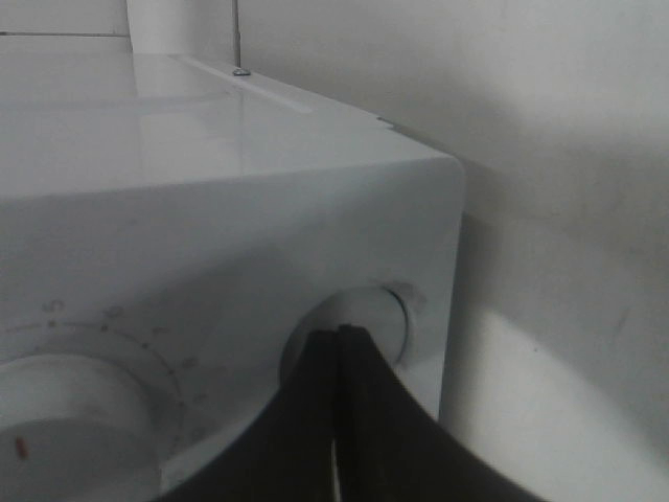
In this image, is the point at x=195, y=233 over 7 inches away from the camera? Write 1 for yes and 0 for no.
0
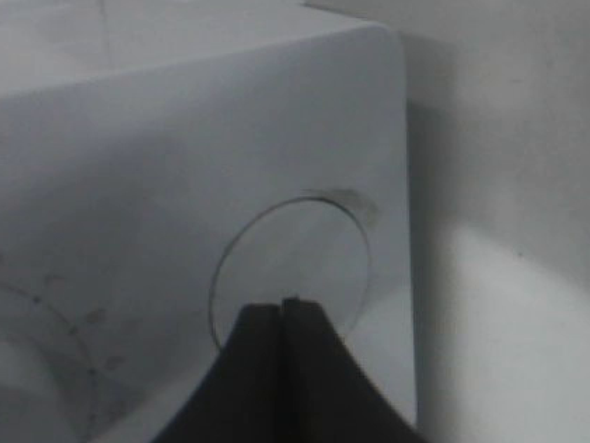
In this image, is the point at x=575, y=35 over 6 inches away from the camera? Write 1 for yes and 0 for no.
0
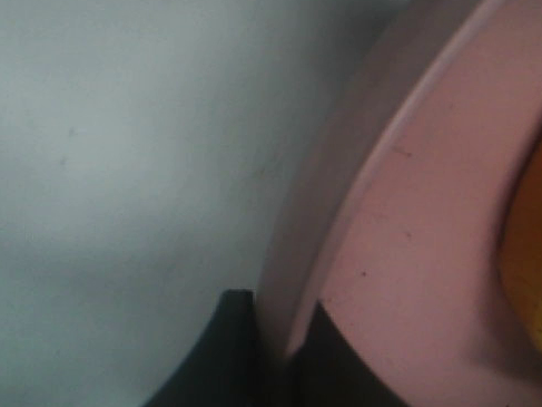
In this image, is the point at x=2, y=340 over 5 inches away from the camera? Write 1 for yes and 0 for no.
1
